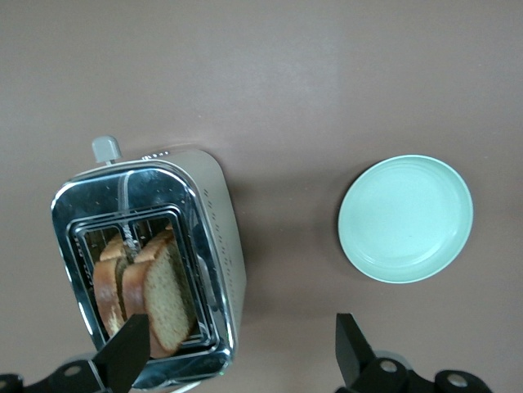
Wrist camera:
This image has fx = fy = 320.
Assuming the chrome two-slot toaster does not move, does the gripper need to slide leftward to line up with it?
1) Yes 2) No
1
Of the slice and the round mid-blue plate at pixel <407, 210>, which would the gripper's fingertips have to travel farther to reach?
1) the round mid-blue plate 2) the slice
1
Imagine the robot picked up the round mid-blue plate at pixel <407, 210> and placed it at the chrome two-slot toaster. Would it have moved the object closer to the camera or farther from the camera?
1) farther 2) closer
2
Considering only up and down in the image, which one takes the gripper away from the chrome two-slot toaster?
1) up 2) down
2
